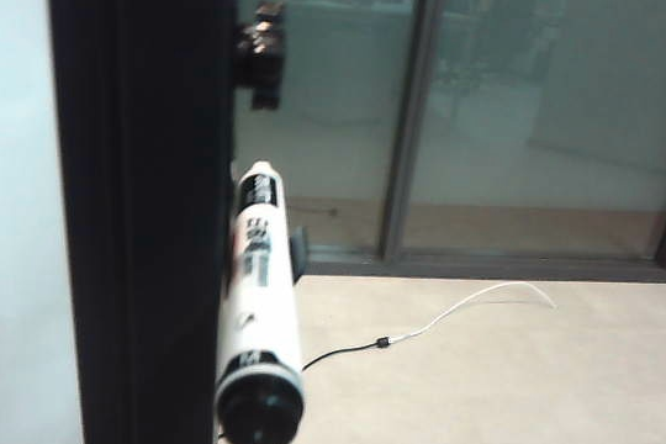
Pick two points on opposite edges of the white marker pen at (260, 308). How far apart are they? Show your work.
Real span ≈ 1.6 cm
Endpoints: (221, 308), (297, 309)
Span in pixels = √((297 - 221)² + (309 - 308)²) = 76 px
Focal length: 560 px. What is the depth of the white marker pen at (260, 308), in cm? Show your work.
Distance = focal length × real span / span in pixels = 560 × 1.6 / 76 = 11.8 cm
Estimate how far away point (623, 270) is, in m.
1.953
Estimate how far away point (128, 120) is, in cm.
10.9
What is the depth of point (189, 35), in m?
0.104
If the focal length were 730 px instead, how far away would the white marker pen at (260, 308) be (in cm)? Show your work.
Distance = focal length × real span / span in pixels = 730 × 1.6 / 76 = 15.4 cm
